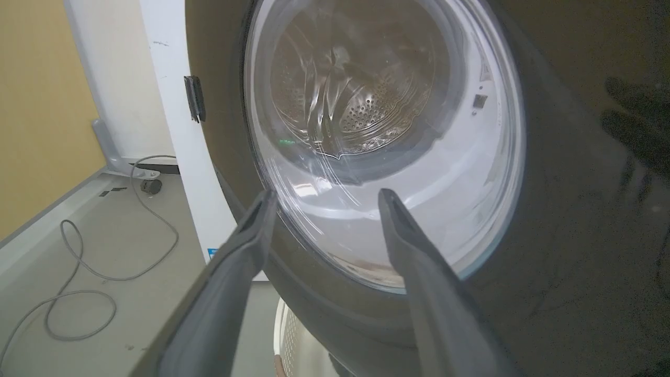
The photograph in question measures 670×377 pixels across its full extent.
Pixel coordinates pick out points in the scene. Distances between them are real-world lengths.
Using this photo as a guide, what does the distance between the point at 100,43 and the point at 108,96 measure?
0.575ft

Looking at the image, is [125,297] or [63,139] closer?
[125,297]

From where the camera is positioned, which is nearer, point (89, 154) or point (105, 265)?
point (105, 265)

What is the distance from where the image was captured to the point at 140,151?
986mm

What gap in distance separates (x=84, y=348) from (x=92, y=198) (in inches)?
24.00

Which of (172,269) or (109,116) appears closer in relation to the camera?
(172,269)

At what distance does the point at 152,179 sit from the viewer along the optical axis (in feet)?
3.041

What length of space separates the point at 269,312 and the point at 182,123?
1.448ft

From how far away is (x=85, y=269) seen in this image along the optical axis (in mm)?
645

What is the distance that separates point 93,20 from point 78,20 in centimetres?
4.9

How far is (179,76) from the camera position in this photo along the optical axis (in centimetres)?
35.9

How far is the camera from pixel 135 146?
97.5 centimetres

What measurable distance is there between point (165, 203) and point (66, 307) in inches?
15.60

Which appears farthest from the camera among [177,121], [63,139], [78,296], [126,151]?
[126,151]

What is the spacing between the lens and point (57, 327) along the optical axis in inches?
20.33

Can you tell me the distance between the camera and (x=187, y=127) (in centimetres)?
39.8

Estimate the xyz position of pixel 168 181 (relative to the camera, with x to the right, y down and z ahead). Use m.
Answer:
(-0.643, 0.000, 0.998)

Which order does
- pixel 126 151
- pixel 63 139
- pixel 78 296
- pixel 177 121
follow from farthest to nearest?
pixel 126 151
pixel 63 139
pixel 78 296
pixel 177 121

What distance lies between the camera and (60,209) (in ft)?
2.531

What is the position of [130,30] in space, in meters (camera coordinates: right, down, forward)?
(-0.623, -0.472, 0.759)

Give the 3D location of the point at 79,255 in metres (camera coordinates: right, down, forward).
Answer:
(-0.700, 0.206, 0.679)

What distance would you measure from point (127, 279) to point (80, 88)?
2.100 feet

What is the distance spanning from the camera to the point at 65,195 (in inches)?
30.24
